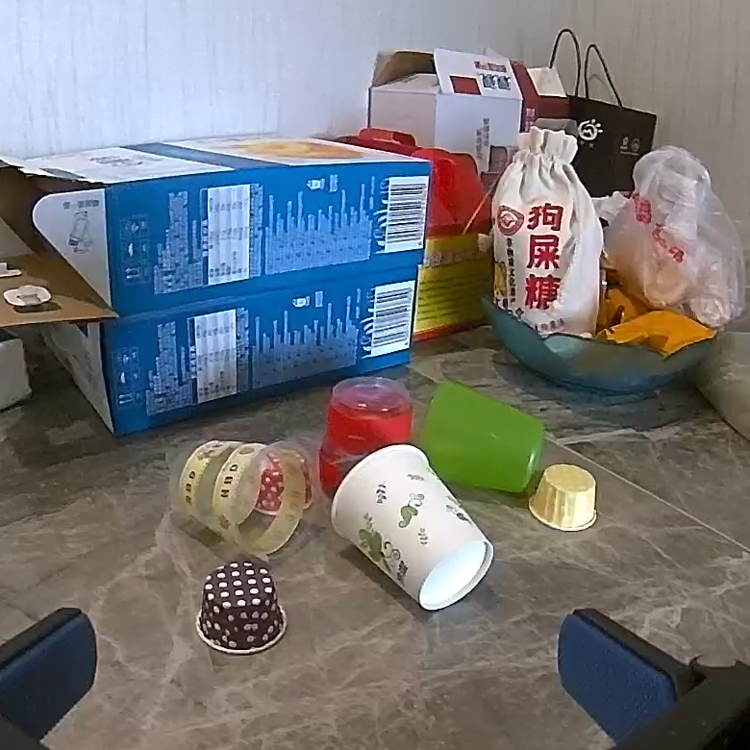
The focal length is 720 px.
Query: Would a ruler show the green plastic cup located at (482, 437) as wider than 5.1 inches?
Result: no
Query: Looking at this picture, how long is the white paper cup located at (412, 525) in inches? A rough figure will do. Just the number.
Result: 4
Query: I need the width of the white paper cup located at (412, 525). [inches] A rough figure will do. Just the number.
Result: 2
Query: Report the depth value at the white paper cup located at (412, 525). [inches] A rough figure will do. Just the number.
Result: 15
Query: How wide should I open the fingers to get around the dotted brown baking cup located at (239, 606) in inches? A rough figure will do. Just the number.
Result: 2
Query: Which is further into the scene, the red lidded jar located at (367, 424) or the dotted brown baking cup located at (239, 606)?
Result: red lidded jar
Query: Check which of the green plastic cup located at (482, 437) and the grey marble table located at (326, 692) is farther from the camera.
Result: green plastic cup
